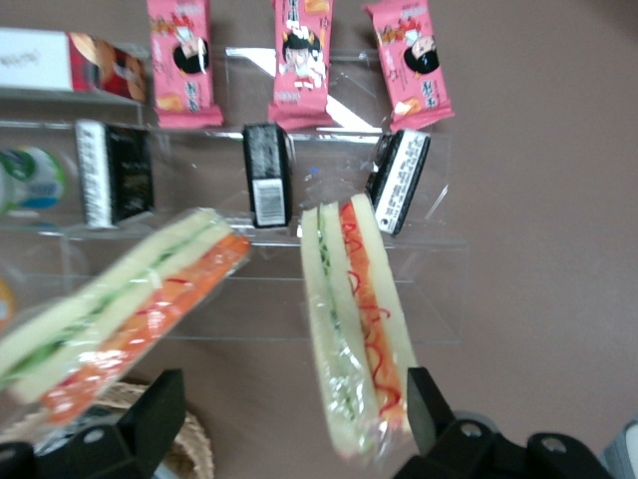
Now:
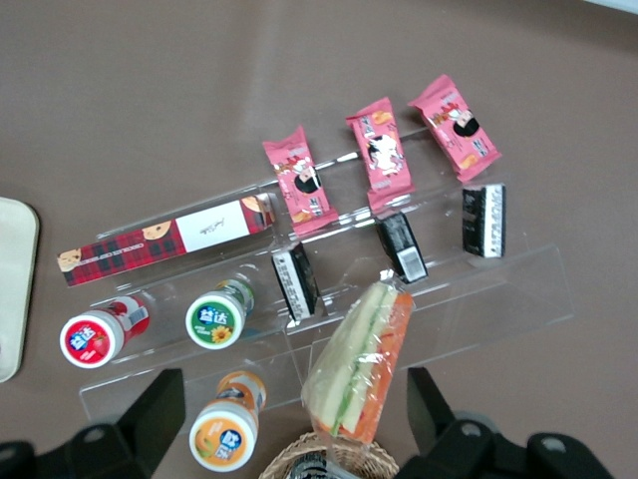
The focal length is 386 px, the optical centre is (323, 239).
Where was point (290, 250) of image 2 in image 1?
[107, 126]
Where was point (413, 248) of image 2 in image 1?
[277, 181]
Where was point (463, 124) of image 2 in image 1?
[418, 53]
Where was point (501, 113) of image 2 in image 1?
[478, 72]
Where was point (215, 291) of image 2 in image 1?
out of view
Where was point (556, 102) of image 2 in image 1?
[548, 83]
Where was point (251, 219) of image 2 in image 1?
[79, 68]
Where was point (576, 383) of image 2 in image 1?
hidden
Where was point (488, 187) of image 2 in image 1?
[408, 132]
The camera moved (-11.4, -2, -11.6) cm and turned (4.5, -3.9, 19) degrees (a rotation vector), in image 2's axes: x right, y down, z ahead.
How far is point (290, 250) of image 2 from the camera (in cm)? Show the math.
In image 1: (107, 126)
Lens distortion: small
With the camera's turn undone = (107, 126) rotated by (-4.5, 3.9, -19) degrees = (124, 229)
Disparity in x = 124 - 290 = -166 px
Pixels from centre = 124 - 323 = -199 px
Depth = (focal length × move right - pixels from centre × move ahead) / disparity = (386 × (-11.4) - (-199) × (-11.6)) / (-166) = (-4400.4 - 2308.4) / (-166) = -6708.8 / (-166) = 40.4 cm
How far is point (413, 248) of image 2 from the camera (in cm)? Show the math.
In image 1: (277, 181)
Lens distortion: small
With the camera's turn undone = (277, 181) rotated by (-4.5, 3.9, -19) degrees = (292, 225)
Disparity in x = 292 - 413 = -121 px
Pixels from centre = 292 - 323 = -31 px
Depth = (focal length × move right - pixels from centre × move ahead) / disparity = (386 × (-11.4) - (-31) × (-11.6)) / (-121) = (-4400.4 - 359.6) / (-121) = -4760 / (-121) = 39.3 cm
